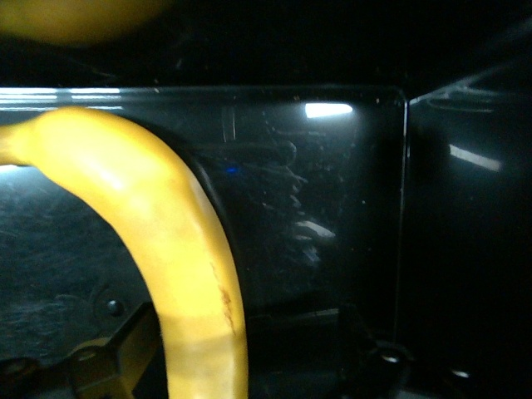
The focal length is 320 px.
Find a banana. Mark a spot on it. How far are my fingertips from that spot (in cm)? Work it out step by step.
Where the fingertips would meet: at (248, 324), depth ≈ 16.4 cm
Banana: at (179, 241), depth ≈ 12.1 cm
Ahead = object depth - fingertip depth = 12.1 - 16.4 = -4.3 cm
Right of the fingertips ≈ -2.3 cm
Down from the fingertips ≈ -4.8 cm
Total distance = √(ahead² + right² + down²) = √((-4.3)² + (-2.3)² + (-4.8)²) = 6.8 cm
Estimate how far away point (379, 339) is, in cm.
17.4
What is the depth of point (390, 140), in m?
0.158
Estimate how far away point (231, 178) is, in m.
0.156
